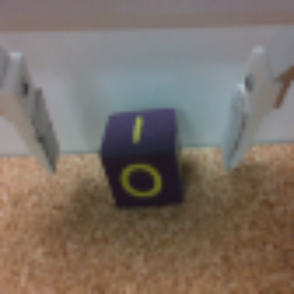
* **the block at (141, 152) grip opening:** 3.4 centimeters
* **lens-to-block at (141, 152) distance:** 16.8 centimeters
